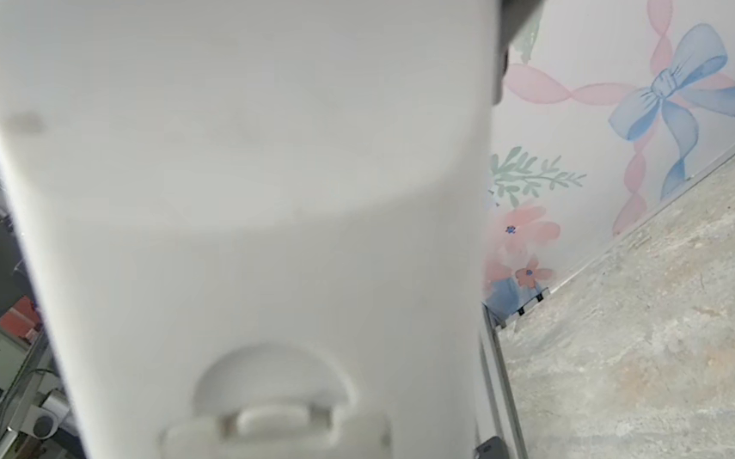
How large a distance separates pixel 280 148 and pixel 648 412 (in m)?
0.553

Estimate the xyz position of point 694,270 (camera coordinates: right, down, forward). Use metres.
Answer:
(0.321, 0.036, 0.571)

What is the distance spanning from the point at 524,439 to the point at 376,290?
603 mm

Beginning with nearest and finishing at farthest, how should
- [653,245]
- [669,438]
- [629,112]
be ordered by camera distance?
[669,438]
[653,245]
[629,112]

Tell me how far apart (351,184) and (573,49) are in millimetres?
669

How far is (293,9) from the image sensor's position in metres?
0.046

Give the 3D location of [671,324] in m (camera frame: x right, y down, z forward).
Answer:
(0.288, 0.083, 0.553)

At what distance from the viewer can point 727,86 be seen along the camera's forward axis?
666mm

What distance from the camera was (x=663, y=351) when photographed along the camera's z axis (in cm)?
54.2

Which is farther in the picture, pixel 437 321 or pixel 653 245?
pixel 653 245

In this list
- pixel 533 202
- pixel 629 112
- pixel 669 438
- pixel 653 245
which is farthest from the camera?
pixel 533 202

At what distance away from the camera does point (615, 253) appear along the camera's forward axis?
0.666 meters

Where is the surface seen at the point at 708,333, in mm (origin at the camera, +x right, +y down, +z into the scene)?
(303, 85, 519)

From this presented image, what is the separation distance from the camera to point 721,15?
0.630 m

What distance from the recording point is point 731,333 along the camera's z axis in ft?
1.645

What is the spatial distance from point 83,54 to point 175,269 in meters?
0.020

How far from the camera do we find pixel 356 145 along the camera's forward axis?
0.051m

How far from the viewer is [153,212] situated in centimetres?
5.3

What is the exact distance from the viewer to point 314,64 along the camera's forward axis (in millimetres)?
48

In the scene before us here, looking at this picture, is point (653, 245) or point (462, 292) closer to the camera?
point (462, 292)

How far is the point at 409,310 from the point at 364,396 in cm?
1.0

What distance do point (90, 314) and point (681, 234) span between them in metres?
0.660

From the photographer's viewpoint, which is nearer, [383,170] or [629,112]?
[383,170]
